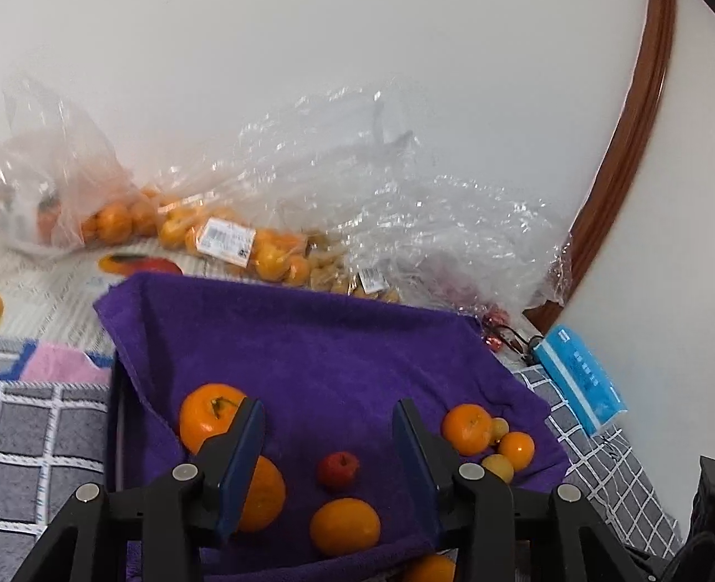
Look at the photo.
The surface at (432, 183) is how far from the camera, in centimeters? No need to be exact. Don't use digits.
thirty-six centimetres
Is the surface at (541, 350) more distant from the camera than 100 centimetres?
no
Range to the surface at (269, 326), in centimeters? No need to be exact. Don't use digits.
twenty-six centimetres
What distance is the surface at (401, 359) from the camera at, in centimeters? No need to be exact. Don't use digits.
thirty-one centimetres
As seen in the photo, which lies farther from the camera: the surface at (156, 443) or the surface at (435, 120)?
the surface at (435, 120)
Tell me how far into the scene the surface at (57, 202) sits, measured from the camera. Answer in centimeters. No need to be exact. Don't use digits.
eighteen centimetres
how far the surface at (269, 326) from the surface at (432, 183)
Answer in centimeters. No need to be exact. Don't use digits.
twenty-three centimetres
